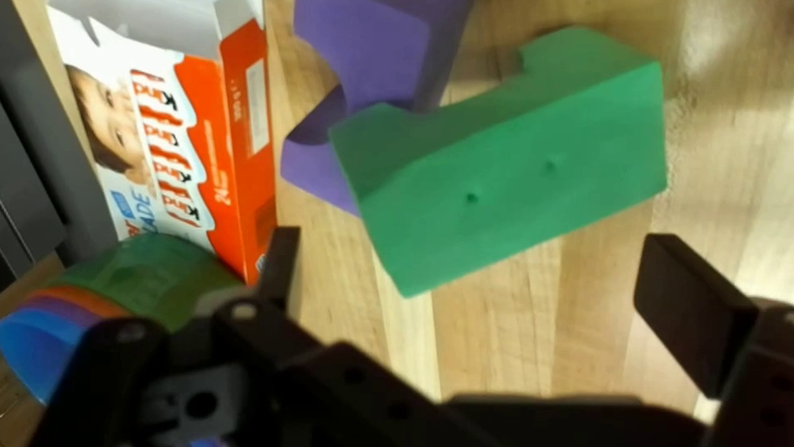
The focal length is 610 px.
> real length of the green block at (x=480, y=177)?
7.3 centimetres
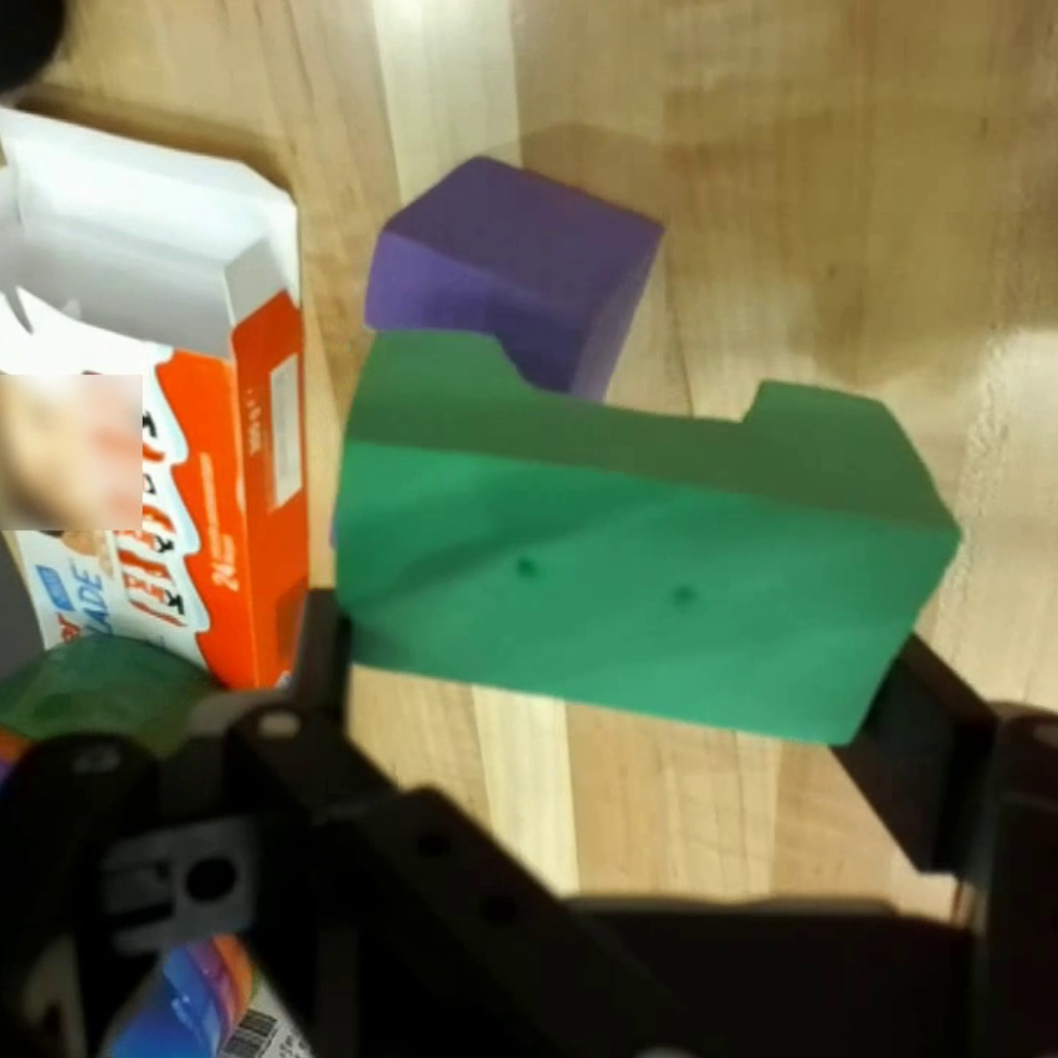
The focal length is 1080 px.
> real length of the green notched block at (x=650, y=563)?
7.4 centimetres
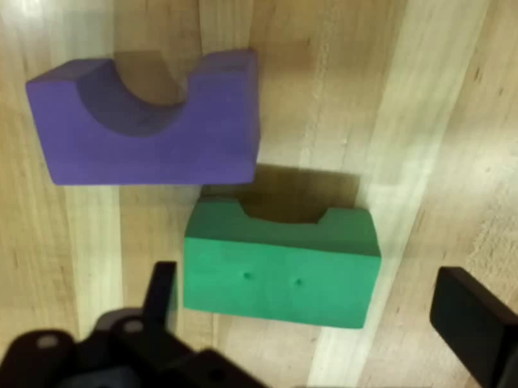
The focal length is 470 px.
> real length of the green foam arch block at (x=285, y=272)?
7.3 centimetres
